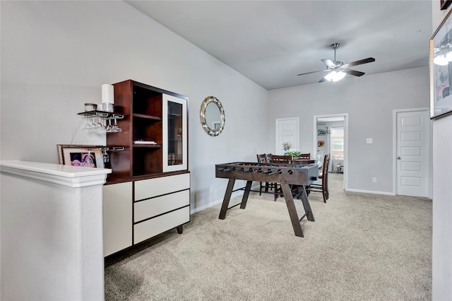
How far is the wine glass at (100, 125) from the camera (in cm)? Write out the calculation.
Edge pixels: (100, 117), (100, 132)
Physical size ≈ 14.8 cm
Apparent size = 132 - 117 = 15 px
Focal length ≈ 220 px
Depth = focal length * physical size / apparent size = 220 * 14.8 / 15 = 217.1 cm
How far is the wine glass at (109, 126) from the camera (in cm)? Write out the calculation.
Edge pixels: (109, 119), (109, 132)
Physical size ≈ 13.3 cm
Apparent size = 132 - 119 = 13 px
Depth = focal length * physical size / apparent size = 220 * 13.3 / 13 = 225.1 cm
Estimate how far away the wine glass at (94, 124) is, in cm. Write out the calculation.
Edge pixels: (93, 117), (94, 130)
Physical size ≈ 13.2 cm
Apparent size = sqrt((94 - 93)^2 + (130 - 117)^2) = 13 px
Depth = focal length * physical size / apparent size = 220 * 13.2 / 13 = 223.4 cm
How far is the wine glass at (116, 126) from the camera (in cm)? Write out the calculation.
Edge pixels: (115, 118), (115, 132)
Physical size ≈ 14.1 cm
Apparent size = 132 - 118 = 14 px
Depth = focal length * physical size / apparent size = 220 * 14.1 / 14 = 221.6 cm
